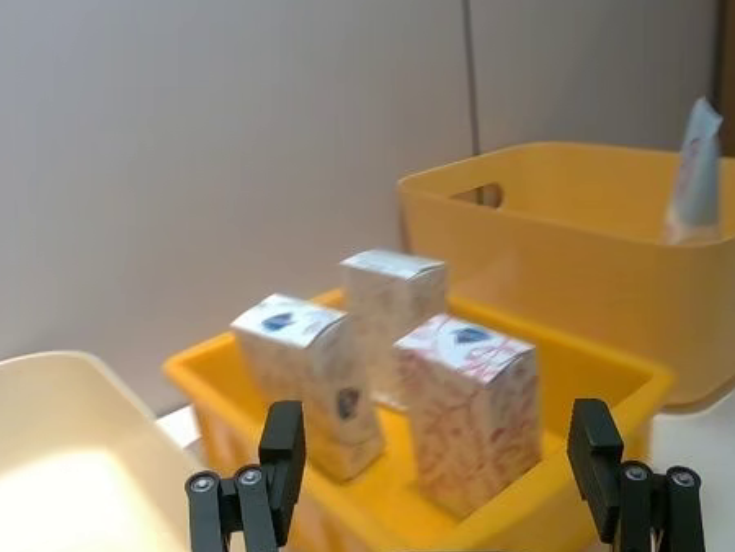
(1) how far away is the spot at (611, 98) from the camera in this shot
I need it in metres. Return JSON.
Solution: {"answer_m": 0.720}
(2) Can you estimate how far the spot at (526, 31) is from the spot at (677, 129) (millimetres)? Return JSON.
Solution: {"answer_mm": 325}
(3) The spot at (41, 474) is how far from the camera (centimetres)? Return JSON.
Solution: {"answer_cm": 41.2}
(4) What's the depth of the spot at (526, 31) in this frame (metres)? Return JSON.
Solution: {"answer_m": 0.617}
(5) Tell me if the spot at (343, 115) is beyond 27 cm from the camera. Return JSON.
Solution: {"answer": true}
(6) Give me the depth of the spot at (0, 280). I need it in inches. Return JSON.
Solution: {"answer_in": 15.7}
